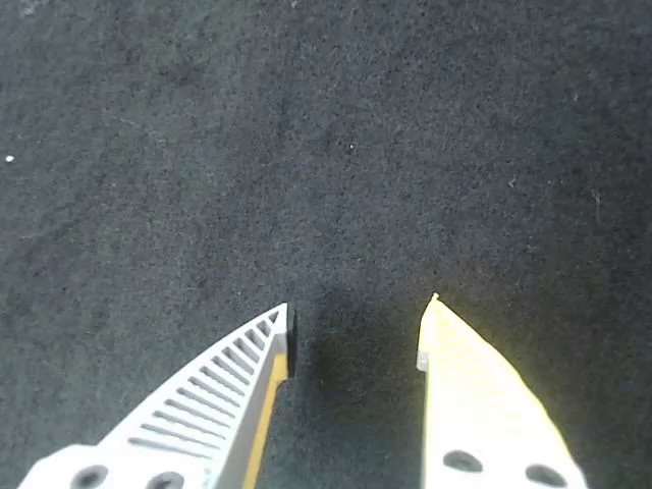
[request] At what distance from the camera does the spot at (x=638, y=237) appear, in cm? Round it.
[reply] Roughly 13 cm.
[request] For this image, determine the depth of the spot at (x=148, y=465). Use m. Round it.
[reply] The spot at (x=148, y=465) sits about 0.07 m away.
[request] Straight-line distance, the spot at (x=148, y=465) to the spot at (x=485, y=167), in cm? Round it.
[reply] About 11 cm, straight-line.
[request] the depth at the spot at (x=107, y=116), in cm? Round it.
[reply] It's roughly 15 cm from the lens.
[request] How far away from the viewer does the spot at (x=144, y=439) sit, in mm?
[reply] The camera is 81 mm from the spot at (x=144, y=439).
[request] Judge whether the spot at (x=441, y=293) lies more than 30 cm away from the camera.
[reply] no
